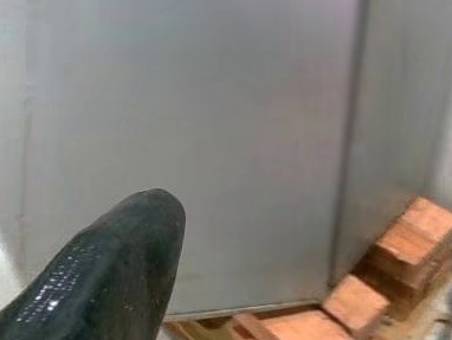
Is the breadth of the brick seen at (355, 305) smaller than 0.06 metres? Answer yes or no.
No
